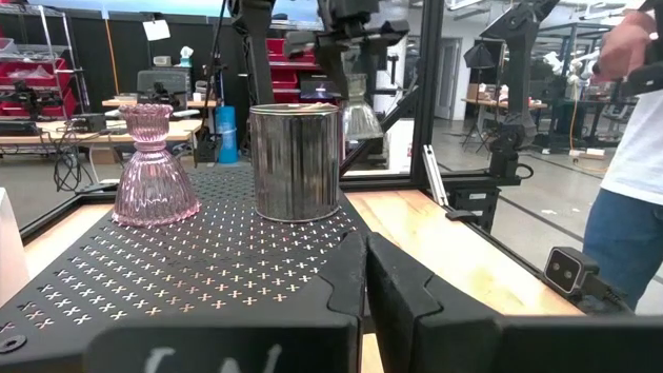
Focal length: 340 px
**What's the camera-distance offset of the point at (598, 15) beyond the point at (41, 125), in meters?**
2.43 meters

**Q: distance between the point at (341, 303) and the point at (598, 15), in meters?**
6.17 meters

**What's the distance from my viewpoint to the point at (39, 119), in meters?**
2.25 meters

**Depth to the point at (341, 303), please. Use meters.**
0.06 meters

**Could you tell me how far apart the point at (402, 283) and the point at (218, 121) really are, in meters?**
4.40 meters

